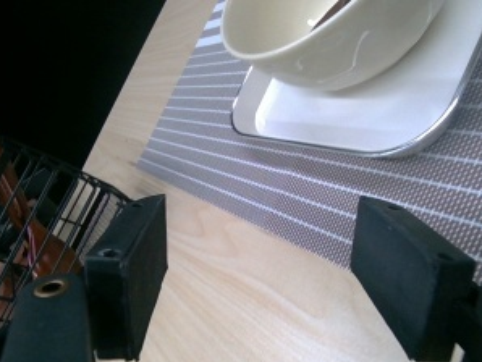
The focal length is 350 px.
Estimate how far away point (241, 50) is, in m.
0.195
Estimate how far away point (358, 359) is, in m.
0.151
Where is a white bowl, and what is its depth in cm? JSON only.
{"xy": [327, 58], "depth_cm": 16.0}
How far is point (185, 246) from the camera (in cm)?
27.3
